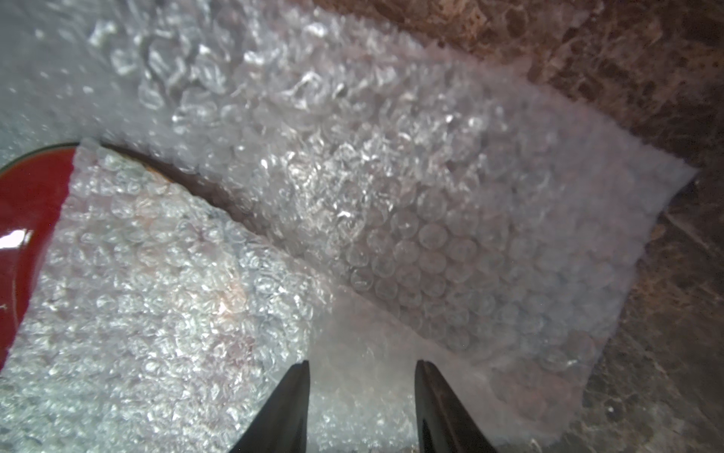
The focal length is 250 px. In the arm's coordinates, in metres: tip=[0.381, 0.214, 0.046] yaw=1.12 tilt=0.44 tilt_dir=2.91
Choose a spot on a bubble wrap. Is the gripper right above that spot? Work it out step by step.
Bubble wrap: at (458, 192)
Going straight down, the gripper lands at: (365, 343)
Gap right in the picture ~ 0.041 m
Gap up in the picture ~ 0.067 m
Picture right, in the arm's axes = (cos(yaw), sin(yaw)) = (cos(1.12), sin(1.12)) = (0.436, 0.900)
Picture up, in the arm's axes = (-sin(yaw), cos(yaw)) = (-0.900, 0.436)
Move = gap right * picture right + gap up * picture up = 0.041 * (0.436, 0.900) + 0.067 * (-0.900, 0.436) = (-0.042, 0.066) m
Goal = tip + move = (0.381, 0.214) + (-0.042, 0.066) = (0.339, 0.280) m
Distance to move = sqrt((-0.042)**2 + 0.066**2) = 0.078 m
Lined up (within 0.02 m)? 0.078 >= 0.02, so no
